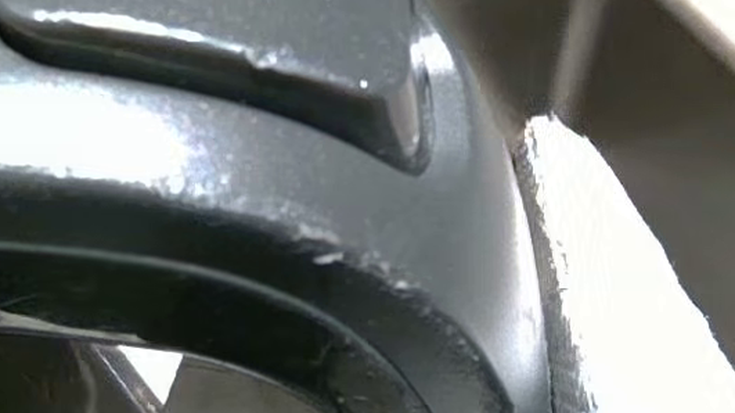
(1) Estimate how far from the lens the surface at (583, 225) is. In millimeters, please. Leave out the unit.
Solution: 100
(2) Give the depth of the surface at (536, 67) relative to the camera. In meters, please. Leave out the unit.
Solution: 0.598
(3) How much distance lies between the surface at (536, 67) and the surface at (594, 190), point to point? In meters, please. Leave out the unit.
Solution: 0.508
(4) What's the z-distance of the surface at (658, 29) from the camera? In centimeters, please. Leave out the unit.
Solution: 55.0
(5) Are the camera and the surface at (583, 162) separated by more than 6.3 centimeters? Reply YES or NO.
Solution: YES.
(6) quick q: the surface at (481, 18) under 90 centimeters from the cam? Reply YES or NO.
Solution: YES.
